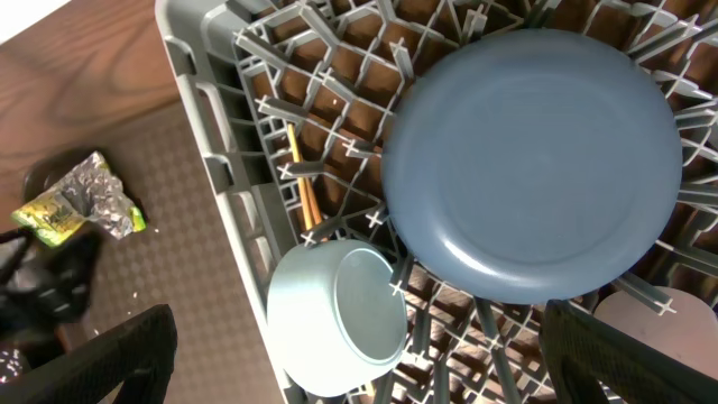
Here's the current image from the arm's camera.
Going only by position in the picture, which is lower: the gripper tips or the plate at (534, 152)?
The gripper tips

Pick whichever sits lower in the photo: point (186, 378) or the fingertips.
Point (186, 378)

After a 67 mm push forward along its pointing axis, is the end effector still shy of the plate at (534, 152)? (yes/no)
Yes

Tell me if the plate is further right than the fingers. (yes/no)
Yes

